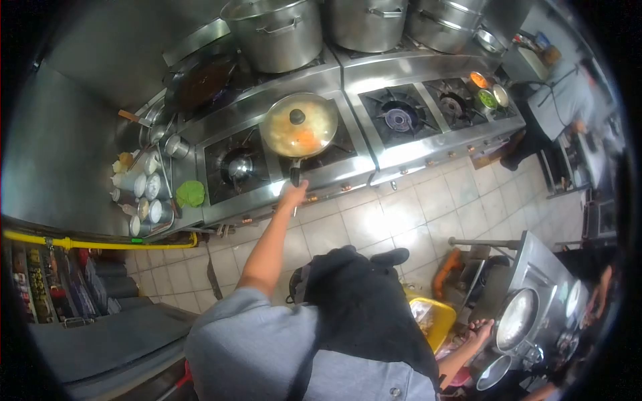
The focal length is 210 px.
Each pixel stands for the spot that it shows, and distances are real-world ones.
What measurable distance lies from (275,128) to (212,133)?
36.8 centimetres

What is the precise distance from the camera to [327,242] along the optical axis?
1484 millimetres

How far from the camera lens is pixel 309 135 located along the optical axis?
0.74 metres

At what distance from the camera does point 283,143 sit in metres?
0.77

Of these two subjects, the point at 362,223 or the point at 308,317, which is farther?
the point at 362,223

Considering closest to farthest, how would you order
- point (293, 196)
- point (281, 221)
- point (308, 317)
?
point (308, 317)
point (281, 221)
point (293, 196)

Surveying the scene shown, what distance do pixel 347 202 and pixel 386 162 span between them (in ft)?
2.37

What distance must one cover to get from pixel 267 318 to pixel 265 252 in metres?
0.25

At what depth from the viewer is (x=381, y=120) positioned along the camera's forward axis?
83.5cm

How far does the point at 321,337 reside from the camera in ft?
0.66

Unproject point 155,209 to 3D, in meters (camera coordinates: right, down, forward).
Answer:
(-0.787, 0.049, 0.779)

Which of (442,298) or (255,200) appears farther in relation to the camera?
(442,298)

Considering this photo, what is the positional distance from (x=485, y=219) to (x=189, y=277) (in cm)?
267.5

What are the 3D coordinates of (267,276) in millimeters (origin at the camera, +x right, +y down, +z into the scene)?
(-109, 173, 428)

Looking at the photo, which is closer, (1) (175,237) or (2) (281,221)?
(2) (281,221)

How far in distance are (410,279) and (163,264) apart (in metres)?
2.25

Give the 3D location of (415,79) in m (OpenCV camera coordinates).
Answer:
(0.503, -0.618, 0.837)

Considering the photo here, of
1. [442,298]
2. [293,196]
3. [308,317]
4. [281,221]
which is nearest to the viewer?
[308,317]

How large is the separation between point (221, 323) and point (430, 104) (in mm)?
1061

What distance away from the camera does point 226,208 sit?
0.83 metres

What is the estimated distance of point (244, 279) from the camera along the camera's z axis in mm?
401

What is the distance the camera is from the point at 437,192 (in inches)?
57.28

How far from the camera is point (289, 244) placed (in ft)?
4.93
